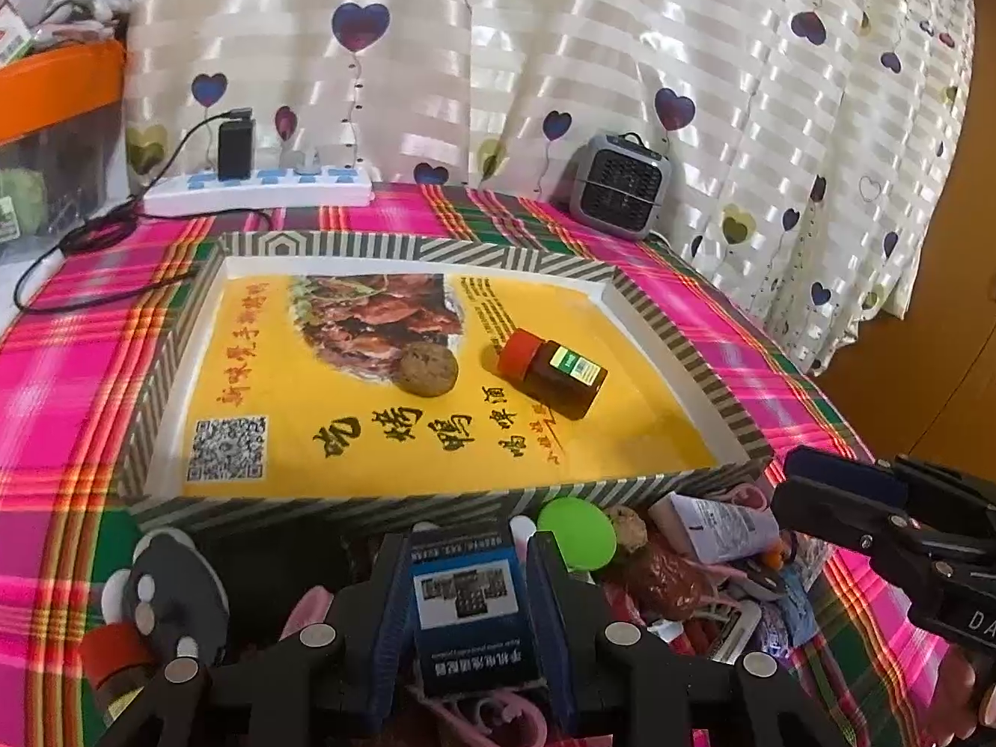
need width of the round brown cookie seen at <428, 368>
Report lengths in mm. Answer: It's about 31mm across.
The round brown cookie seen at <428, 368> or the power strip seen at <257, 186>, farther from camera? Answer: The power strip is further.
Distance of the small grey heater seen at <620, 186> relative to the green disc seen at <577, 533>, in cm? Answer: approx 52.1cm
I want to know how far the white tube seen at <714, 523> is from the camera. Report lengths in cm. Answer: The white tube seen at <714, 523> sits about 18.5cm away.
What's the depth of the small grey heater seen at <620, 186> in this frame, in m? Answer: The camera is 0.517m from the small grey heater seen at <620, 186>.
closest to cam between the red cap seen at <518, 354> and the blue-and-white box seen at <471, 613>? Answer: The blue-and-white box is in front.
